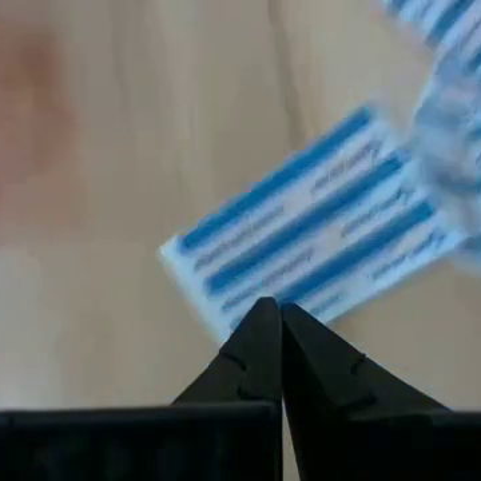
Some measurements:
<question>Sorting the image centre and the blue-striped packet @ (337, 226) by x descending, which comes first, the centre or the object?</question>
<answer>The object</answer>
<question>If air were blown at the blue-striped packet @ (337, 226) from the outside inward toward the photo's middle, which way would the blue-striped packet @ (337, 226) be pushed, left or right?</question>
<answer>Left</answer>
